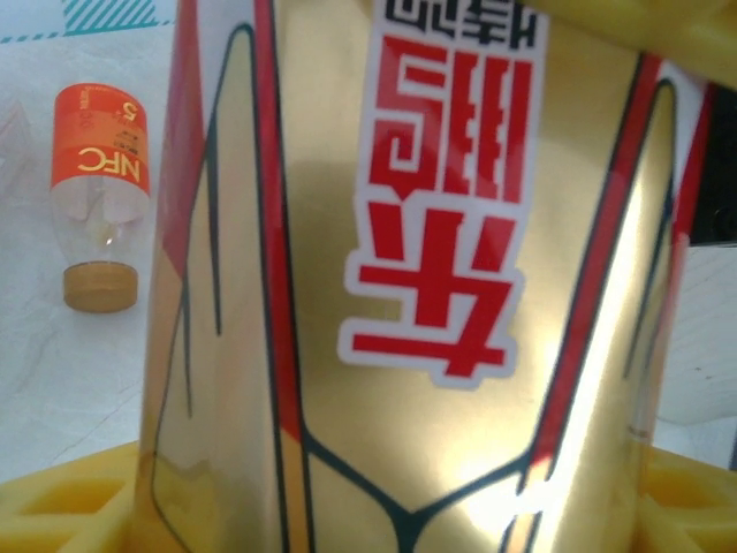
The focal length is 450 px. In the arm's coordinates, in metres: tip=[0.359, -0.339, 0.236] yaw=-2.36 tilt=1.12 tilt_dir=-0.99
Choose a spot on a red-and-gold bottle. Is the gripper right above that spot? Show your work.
Red-and-gold bottle: at (438, 230)
Spot straight below the gripper: (365, 449)
Gap right in the picture ≈ -0.013 m, after correcting for the viewing angle (in raw pixels, the point is right of the landing spot)
Gap up in the picture ≈ 0.009 m
Picture right, in the arm's axes = (cos(yaw), sin(yaw)) = (cos(-2.36), sin(-2.36)) = (-0.710, -0.704)
Picture up, in the arm's axes = (-sin(yaw), cos(yaw)) = (0.704, -0.710)
Move = gap right × picture right + gap up × picture up = -0.013 × (-0.710, -0.704) + 0.009 × (0.704, -0.710) = (0.016, 0.003) m
Target = tip + move = (0.359, -0.339) + (0.016, 0.003) = (0.375, -0.336) m
Distance to move = √(0.016² + 0.003²) = 0.016 m
Lined up (within 0.02 m)? 0.016 < 0.02, so yes
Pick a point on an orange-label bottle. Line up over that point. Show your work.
Orange-label bottle: at (101, 173)
Spot straight below the gripper: (365, 449)
Gap right in the picture ≈ -0.114 m
Gap up in the picture ≈ 0.192 m
Picture right, in the arm's axes = (cos(yaw), sin(yaw)) = (cos(-2.36), sin(-2.36)) = (-0.710, -0.704)
Picture up, in the arm's axes = (-sin(yaw), cos(yaw)) = (0.704, -0.710)
Move = gap right × picture right + gap up × picture up = -0.114 × (-0.710, -0.704) + 0.192 × (0.704, -0.710) = (0.216, -0.056) m
Target = tip + move = (0.359, -0.339) + (0.216, -0.056) = (0.575, -0.395) m
Distance to move = √(0.216² + (-0.056)²) = 0.223 m
Lined up to begin with (within 0.02 m)? 0.223 ≥ 0.02, so no
